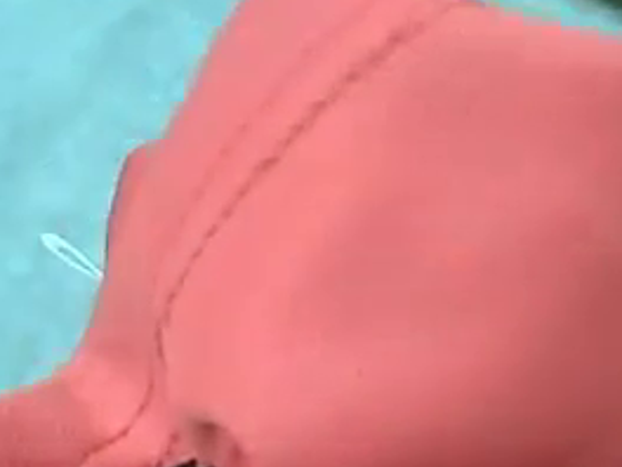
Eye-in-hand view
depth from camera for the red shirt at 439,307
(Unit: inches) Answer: 5.2in
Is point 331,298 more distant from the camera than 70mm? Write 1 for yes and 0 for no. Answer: 1
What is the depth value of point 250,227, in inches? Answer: 5.5in
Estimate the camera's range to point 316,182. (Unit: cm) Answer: 13.7cm
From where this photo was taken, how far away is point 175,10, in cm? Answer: 37.5cm
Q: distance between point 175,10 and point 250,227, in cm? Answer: 25.1cm
